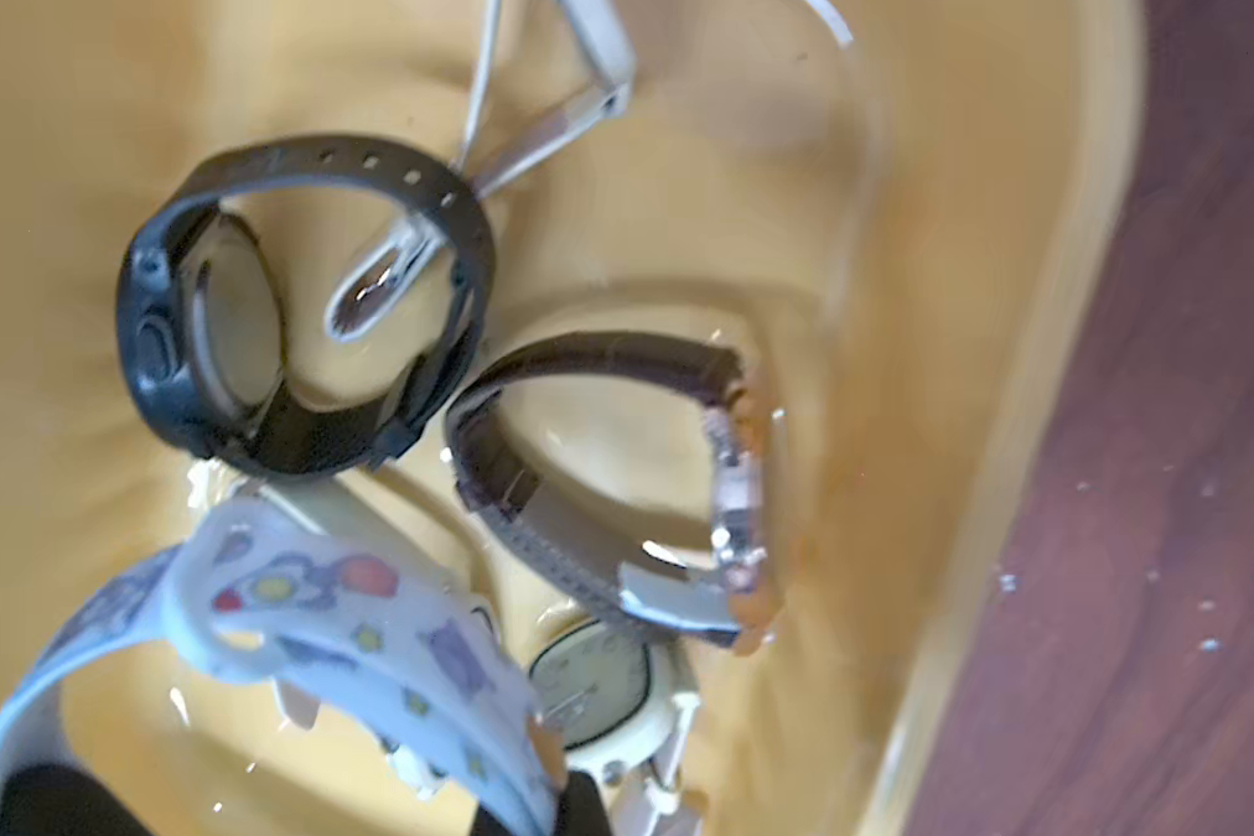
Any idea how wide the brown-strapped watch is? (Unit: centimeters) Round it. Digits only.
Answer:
6
